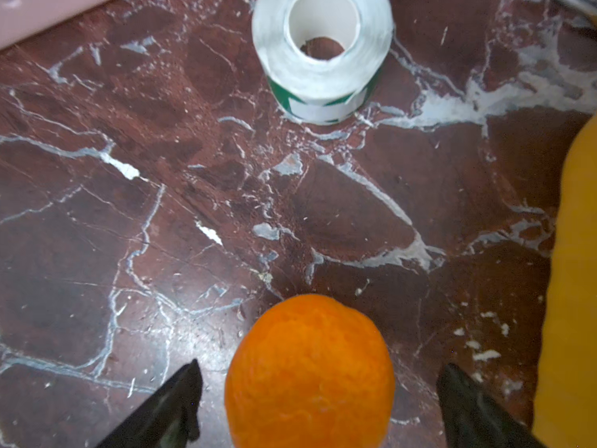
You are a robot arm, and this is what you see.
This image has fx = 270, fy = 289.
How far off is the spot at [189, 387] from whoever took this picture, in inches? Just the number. 3.7
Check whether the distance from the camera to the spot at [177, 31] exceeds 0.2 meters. no
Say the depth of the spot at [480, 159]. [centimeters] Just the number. 12.2
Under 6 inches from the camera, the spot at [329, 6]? yes
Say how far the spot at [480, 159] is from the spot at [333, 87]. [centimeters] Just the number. 7.9
